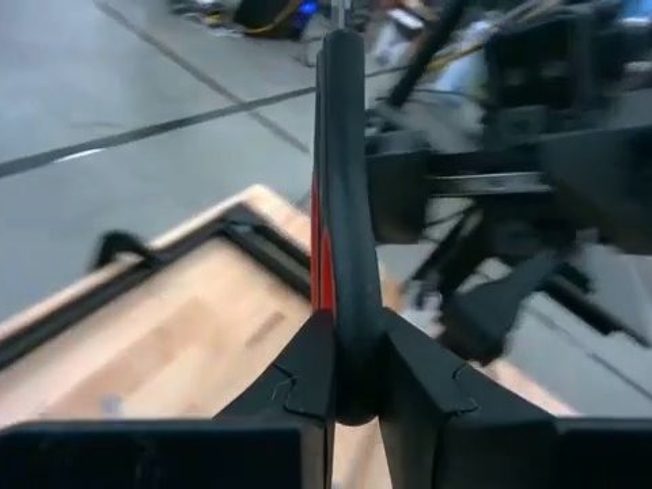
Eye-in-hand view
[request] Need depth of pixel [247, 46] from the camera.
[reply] 407.6 centimetres.
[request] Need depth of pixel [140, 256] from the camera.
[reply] 51.6 centimetres.
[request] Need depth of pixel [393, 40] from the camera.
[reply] 544.5 centimetres.
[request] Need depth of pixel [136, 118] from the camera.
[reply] 236.8 centimetres.
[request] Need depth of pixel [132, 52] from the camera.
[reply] 292.2 centimetres.
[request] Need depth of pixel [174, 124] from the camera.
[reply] 251.4 centimetres.
